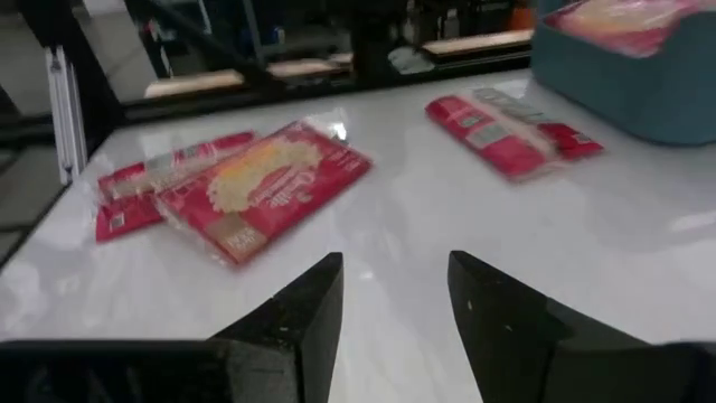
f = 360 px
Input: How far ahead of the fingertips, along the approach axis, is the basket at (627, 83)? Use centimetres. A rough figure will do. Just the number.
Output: 26
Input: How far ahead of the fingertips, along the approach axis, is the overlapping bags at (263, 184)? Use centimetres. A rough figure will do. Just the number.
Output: 20
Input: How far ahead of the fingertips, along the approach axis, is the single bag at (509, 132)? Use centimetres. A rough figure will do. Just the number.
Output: 26
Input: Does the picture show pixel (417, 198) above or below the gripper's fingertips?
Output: Above.
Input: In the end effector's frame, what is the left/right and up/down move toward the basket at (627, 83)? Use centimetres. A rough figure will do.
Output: 24 right / 4 up
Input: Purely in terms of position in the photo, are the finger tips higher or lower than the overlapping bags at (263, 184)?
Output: Lower.
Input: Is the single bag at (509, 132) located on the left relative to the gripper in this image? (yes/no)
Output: No.
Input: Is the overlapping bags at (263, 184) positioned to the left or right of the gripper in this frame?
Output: left
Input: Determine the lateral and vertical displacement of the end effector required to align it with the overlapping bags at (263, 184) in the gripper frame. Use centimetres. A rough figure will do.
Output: 9 left / 4 down
